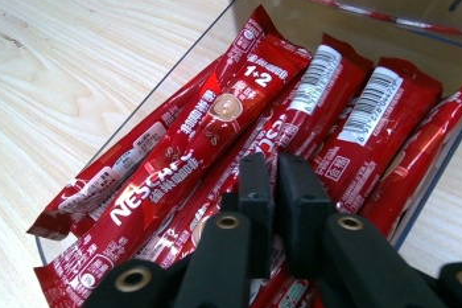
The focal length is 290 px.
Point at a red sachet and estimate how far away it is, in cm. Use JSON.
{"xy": [156, 189], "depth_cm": 11.2}
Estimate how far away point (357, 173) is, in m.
0.10
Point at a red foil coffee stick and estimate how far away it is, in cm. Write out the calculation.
Position in the image: (394, 192)
Opposite edges: (410, 136), (437, 153)
Apparent size = sqrt((437 - 410)^2 + (153 - 136)^2) = 32 px
Physical size: about 1.1 cm
Depth = focal length * physical size / apparent size = 290 * 1.1 / 32 = 10.0 cm
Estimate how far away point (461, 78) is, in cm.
10.7
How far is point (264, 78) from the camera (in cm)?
13.0
